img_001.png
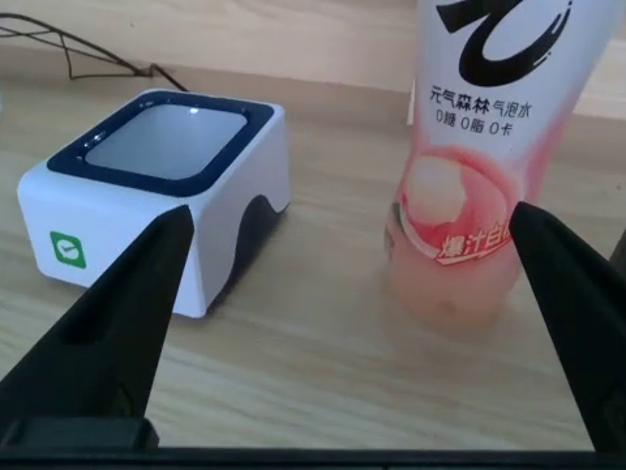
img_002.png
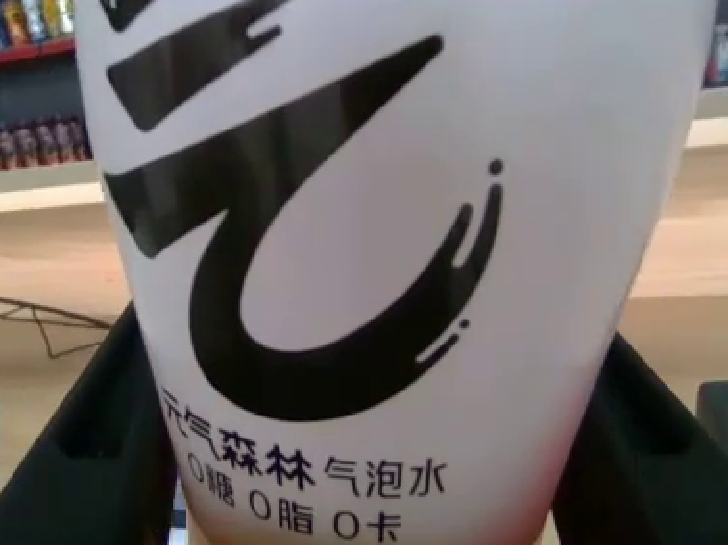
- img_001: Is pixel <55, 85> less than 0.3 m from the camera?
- No.
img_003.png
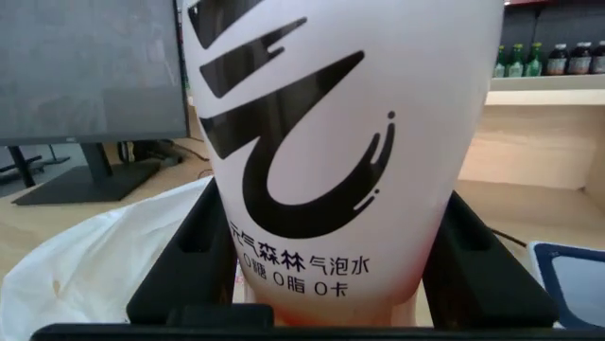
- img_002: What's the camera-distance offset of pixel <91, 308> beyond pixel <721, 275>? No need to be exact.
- Estimated 0.11 m.
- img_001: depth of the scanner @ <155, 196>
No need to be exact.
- About 0.17 m from the camera.
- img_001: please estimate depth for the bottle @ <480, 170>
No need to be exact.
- The bottle @ <480, 170> sits about 0.15 m away.
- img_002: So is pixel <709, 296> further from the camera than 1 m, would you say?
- No.
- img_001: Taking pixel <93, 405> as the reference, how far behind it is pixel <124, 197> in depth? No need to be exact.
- Depth difference is 0.10 m.
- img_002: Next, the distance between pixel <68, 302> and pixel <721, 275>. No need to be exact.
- Looks like 0.56 m.
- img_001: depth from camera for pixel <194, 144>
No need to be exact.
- Approximately 0.20 m.
